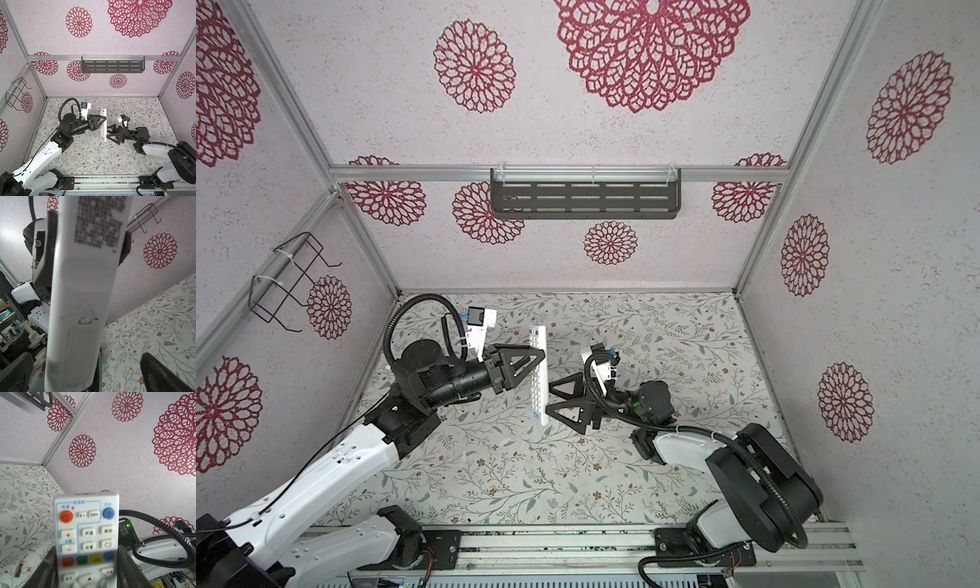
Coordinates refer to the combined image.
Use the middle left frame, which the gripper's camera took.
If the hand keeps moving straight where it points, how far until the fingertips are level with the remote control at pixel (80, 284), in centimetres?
approximately 0.9 centimetres

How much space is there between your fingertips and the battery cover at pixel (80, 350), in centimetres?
approximately 1.1 centimetres

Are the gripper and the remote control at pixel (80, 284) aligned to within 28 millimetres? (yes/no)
no

